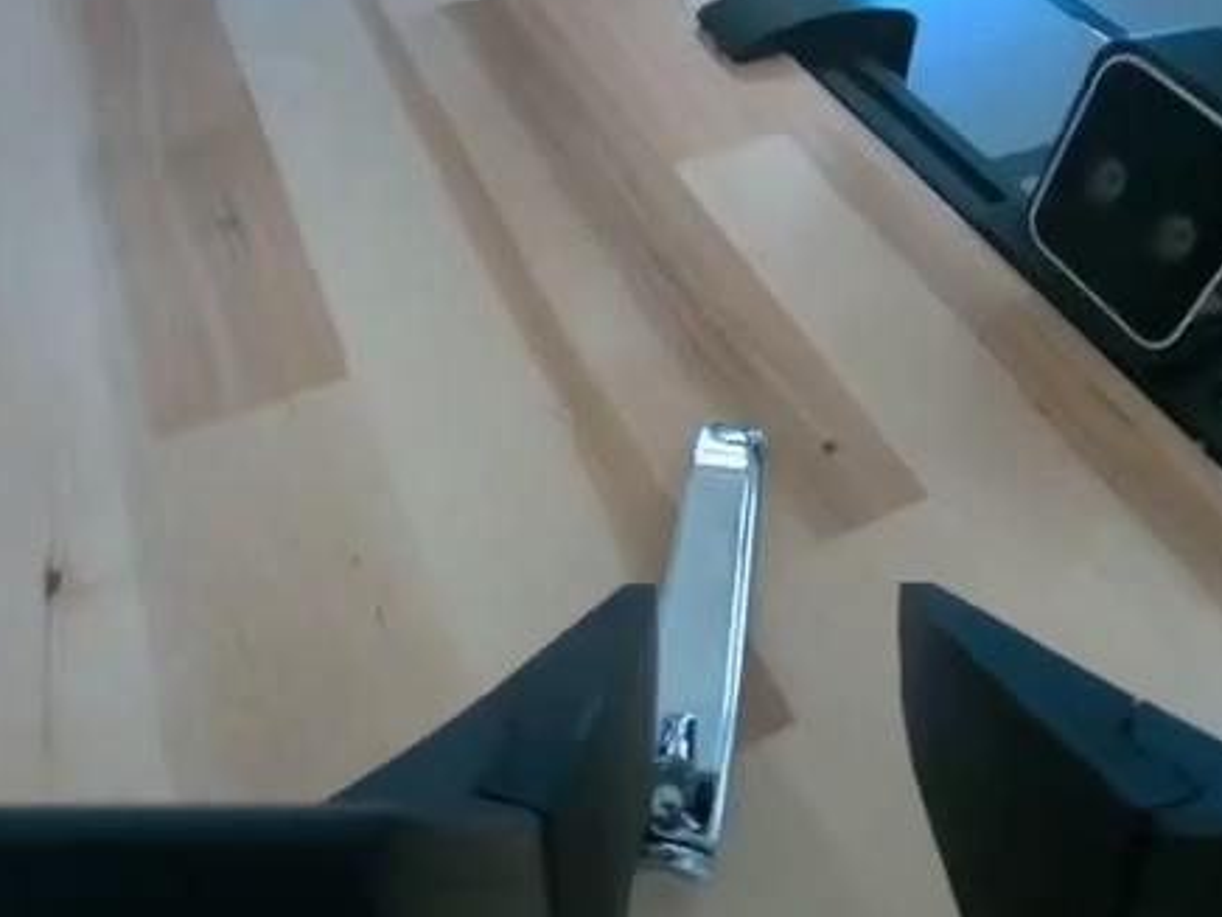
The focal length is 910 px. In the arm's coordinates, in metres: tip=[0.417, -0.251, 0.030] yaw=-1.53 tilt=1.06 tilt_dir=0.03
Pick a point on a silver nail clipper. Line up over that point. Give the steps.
Silver nail clipper: pixel (707, 595)
Going straight down, the gripper lands at: (776, 751)
Offset right in the picture ≈ -0.010 m
Offset up in the picture ≈ 0.021 m
Picture right, in the arm's axes = (cos(yaw), sin(yaw)) = (cos(-1.53), sin(-1.53)) = (0.041, -0.999)
Picture up, in the arm's axes = (-sin(yaw), cos(yaw)) = (0.999, 0.041)
Move = offset right × picture right + offset up × picture up = -0.010 × (0.041, -0.999) + 0.021 × (0.999, 0.041) = (0.021, 0.011) m
New position = tip + move = (0.417, -0.251) + (0.021, 0.011) = (0.438, -0.240) m
Length of the move = √(0.021² + 0.011²) = 0.024 m
Lined up already (within 0.02 m)? 0.024 ≥ 0.02, so no
